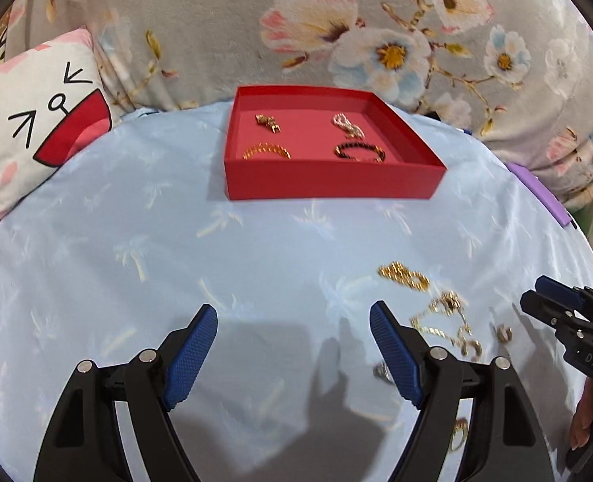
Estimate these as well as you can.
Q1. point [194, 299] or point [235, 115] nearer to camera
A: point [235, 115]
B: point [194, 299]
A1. B

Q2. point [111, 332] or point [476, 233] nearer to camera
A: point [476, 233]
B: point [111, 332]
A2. B

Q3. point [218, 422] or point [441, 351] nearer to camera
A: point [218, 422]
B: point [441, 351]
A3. B

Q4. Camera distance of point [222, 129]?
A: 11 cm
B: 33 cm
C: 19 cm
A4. B

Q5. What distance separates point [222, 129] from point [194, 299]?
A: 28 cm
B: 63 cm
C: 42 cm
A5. A

